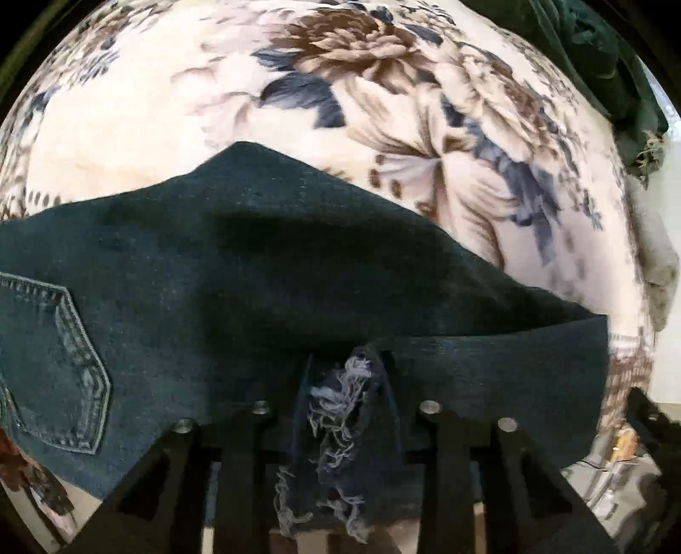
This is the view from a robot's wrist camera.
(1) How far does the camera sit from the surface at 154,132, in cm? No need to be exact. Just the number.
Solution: 11
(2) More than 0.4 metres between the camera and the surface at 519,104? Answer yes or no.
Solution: no
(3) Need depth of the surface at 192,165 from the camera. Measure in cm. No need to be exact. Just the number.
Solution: 11
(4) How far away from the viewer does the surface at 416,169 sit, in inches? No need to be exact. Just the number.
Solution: 6
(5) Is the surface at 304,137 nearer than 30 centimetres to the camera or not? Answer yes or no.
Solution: yes
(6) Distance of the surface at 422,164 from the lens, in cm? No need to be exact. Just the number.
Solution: 15
